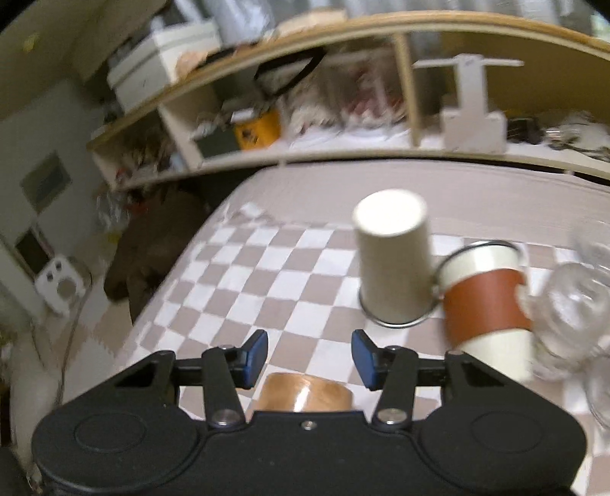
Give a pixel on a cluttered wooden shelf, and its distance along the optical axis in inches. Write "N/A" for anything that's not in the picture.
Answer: <305, 114>, 26.3in
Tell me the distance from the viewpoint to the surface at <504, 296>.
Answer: ~6.6in
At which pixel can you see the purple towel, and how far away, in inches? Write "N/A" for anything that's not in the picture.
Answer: N/A
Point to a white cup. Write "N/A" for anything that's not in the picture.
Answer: <392, 260>
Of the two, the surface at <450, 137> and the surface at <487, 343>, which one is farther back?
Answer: the surface at <450, 137>
